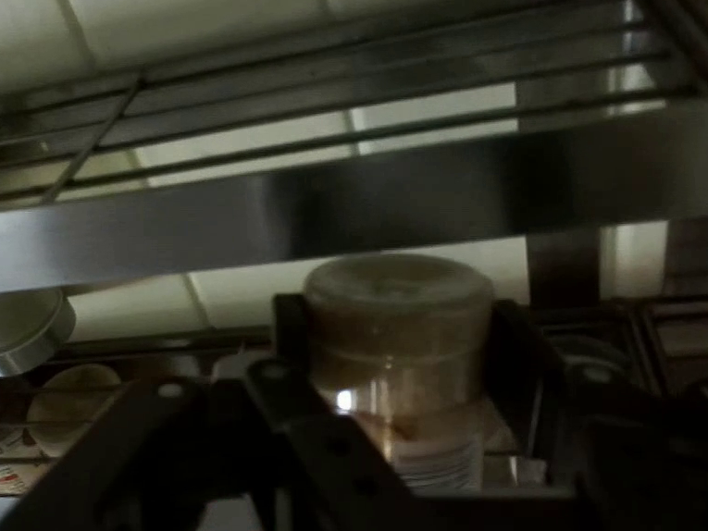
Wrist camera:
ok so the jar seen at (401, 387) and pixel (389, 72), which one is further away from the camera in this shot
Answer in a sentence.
I think pixel (389, 72).

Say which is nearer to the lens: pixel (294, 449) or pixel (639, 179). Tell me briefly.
Pixel (294, 449), by the look of it.

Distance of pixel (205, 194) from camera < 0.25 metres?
Yes.

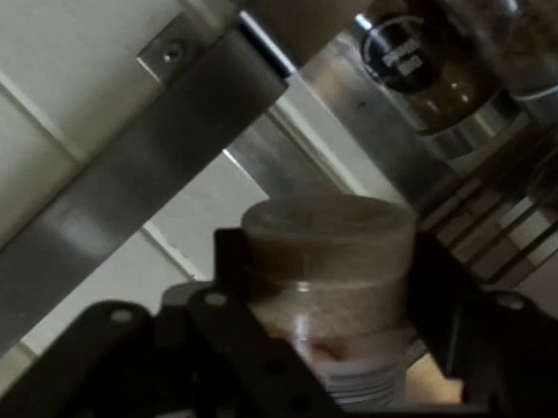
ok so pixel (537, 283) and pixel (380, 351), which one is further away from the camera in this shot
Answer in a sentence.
I think pixel (537, 283).

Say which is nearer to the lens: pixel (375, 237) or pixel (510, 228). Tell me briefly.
Pixel (375, 237), by the look of it.

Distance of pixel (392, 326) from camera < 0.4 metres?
Yes.

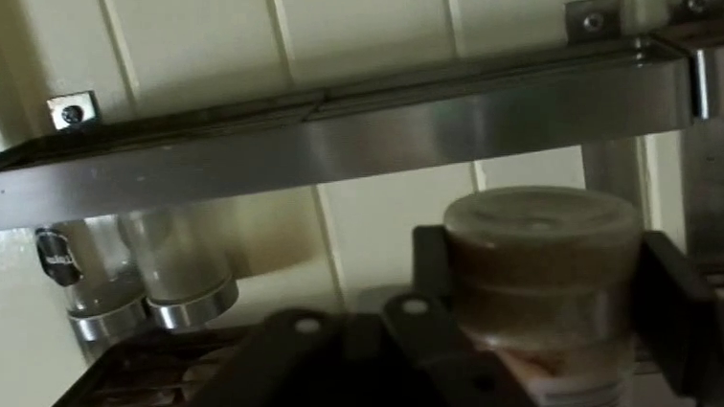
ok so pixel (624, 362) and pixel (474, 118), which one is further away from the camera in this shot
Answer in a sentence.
I think pixel (474, 118).

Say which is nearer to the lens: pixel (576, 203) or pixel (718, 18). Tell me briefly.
Pixel (576, 203), by the look of it.

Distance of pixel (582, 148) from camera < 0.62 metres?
Yes.

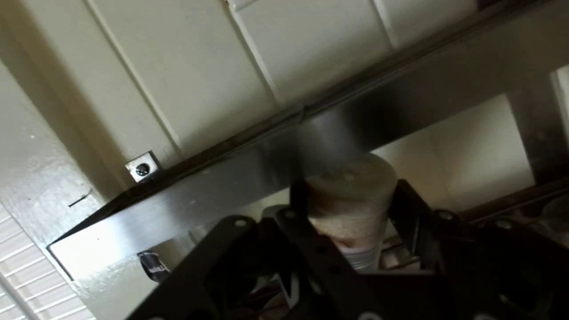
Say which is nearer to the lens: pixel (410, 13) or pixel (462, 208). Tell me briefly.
Pixel (410, 13), by the look of it.

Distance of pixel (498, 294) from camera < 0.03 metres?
No.

